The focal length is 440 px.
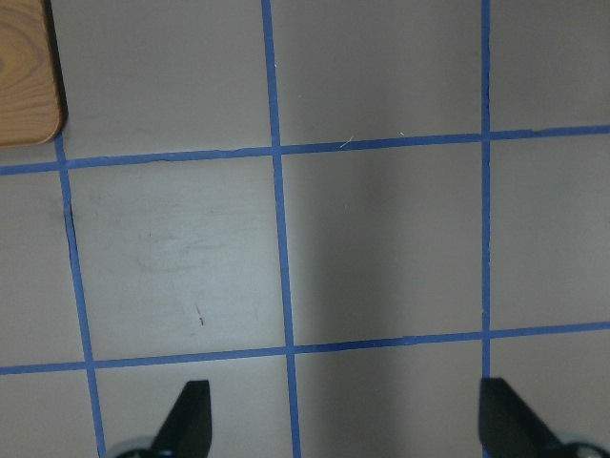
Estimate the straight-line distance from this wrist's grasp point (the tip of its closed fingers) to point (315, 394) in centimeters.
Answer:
40.8

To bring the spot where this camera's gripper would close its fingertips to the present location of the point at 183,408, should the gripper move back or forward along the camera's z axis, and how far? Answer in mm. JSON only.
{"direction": "back", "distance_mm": 35}

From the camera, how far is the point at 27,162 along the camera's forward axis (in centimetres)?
49.2

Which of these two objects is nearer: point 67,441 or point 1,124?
point 1,124

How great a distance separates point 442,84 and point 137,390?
508 mm

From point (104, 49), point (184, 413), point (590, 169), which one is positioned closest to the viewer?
point (184, 413)

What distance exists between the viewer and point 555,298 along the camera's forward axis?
1.756 feet

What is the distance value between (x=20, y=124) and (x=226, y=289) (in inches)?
11.45

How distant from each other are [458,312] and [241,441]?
31.2cm

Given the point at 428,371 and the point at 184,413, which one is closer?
the point at 184,413

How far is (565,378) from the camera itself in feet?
1.80

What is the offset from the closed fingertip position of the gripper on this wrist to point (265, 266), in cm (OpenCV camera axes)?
(-6.3, -1.4, 35.7)

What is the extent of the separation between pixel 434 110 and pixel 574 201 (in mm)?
201

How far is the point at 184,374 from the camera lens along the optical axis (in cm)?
53.3

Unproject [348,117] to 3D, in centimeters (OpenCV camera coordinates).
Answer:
(4.4, -12.5, 49.7)

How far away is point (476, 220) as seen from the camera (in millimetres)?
518

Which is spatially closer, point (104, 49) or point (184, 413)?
point (184, 413)

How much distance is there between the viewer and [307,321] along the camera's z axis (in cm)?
52.9

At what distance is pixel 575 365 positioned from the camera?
21.60 inches

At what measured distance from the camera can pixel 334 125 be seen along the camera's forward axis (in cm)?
49.8

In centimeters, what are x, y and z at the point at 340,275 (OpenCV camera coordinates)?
(3.7, 5.5, 52.2)

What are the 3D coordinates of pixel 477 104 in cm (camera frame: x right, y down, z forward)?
(19.1, -14.0, 49.9)

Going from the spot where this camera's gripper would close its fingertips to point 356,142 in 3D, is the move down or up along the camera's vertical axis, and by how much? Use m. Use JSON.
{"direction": "up", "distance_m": 0.156}

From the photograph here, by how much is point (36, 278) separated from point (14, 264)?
0.094 feet

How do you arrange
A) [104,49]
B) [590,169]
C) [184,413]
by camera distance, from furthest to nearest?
[590,169], [104,49], [184,413]

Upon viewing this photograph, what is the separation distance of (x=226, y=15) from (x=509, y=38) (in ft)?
1.03

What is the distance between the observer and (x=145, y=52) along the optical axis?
0.48 m
